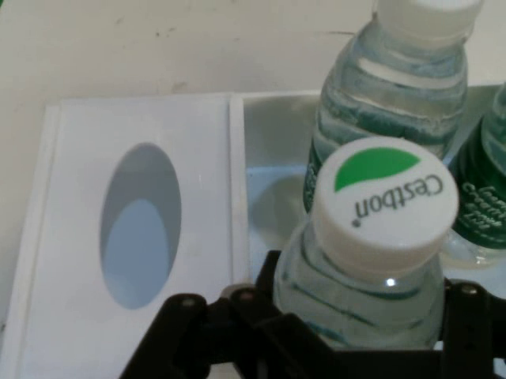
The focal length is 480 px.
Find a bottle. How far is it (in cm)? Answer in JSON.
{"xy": [396, 83], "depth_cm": 17.3}
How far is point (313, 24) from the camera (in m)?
0.404
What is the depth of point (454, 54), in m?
0.166
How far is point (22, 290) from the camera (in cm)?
21.5
